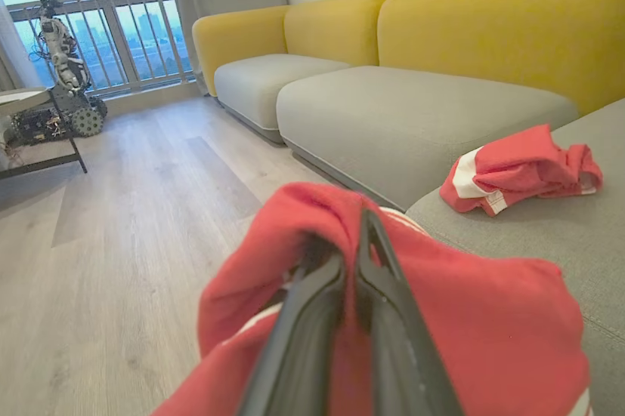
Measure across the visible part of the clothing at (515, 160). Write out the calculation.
Real size ≈ 9.3 cm
Opposite edges: (510, 135), (524, 198)
Apparent size = √((524 − 510)² + (198 − 135)²) = 65 px
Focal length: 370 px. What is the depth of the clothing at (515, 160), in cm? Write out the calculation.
Depth = focal length × real size / apparent size = 370 × 9.3 / 65 = 52.9 cm
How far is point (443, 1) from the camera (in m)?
1.51
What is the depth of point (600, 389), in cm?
37.6
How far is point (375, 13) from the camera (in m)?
1.95
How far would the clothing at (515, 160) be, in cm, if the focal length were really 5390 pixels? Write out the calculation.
Depth = focal length × real size / apparent size = 5390 × 9.3 / 65 = 771.2 cm
